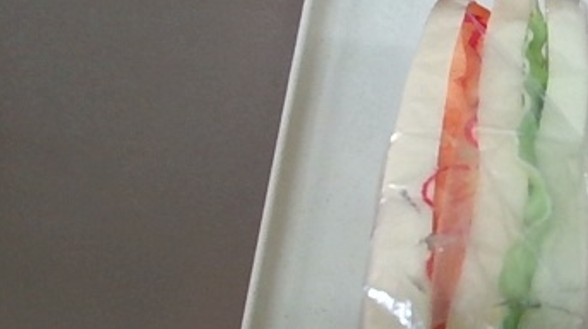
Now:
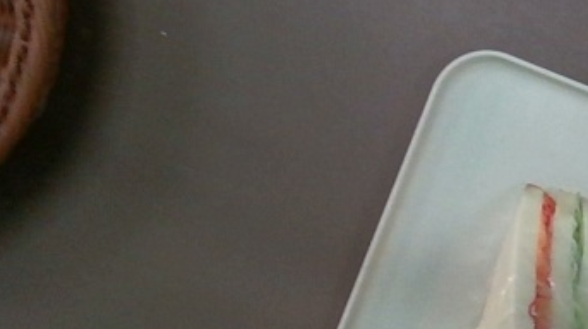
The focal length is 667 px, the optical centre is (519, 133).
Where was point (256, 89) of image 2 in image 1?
[54, 64]
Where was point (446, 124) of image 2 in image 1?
[340, 52]
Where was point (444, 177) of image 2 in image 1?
[353, 129]
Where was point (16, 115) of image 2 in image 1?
out of view
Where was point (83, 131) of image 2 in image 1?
out of view
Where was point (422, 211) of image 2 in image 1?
[330, 187]
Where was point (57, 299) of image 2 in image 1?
out of view
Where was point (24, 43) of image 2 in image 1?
out of view
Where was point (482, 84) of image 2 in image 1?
out of view
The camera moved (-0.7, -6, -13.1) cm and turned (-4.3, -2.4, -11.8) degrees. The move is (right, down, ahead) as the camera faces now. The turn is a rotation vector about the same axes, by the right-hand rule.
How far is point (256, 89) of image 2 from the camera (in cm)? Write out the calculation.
In image 1: (54, 64)
Lens distortion: small
With the camera's turn undone = (54, 64) rotated by (4.3, 2.4, 11.8) degrees = (116, -74)
Shift in y = -74 − 89 = -163 px
Pixels from centre = -74 − 133 = -207 px
Depth = (focal length × move down − pixels from centre × move ahead) / shift = (667 × (-6) − (-207) × (-13.1)) / (-163) = (-4002 − 2711.7) / (-163) = -6713.7 / (-163) = 41.2 cm
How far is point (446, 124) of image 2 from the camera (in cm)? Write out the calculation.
In image 1: (340, 52)
Lens distortion: small
With the camera's turn undone = (340, 52) rotated by (4.3, 2.4, 11.8) degrees = (393, -30)
Shift in y = -30 − 124 = -154 px
Pixels from centre = -30 − 133 = -163 px
Depth = (focal length × move down − pixels from centre × move ahead) / shift = (667 × (-6) − (-163) × (-13.1)) / (-154) = (-4002 − 2135.3) / (-154) = -6137.3 / (-154) = 39.9 cm
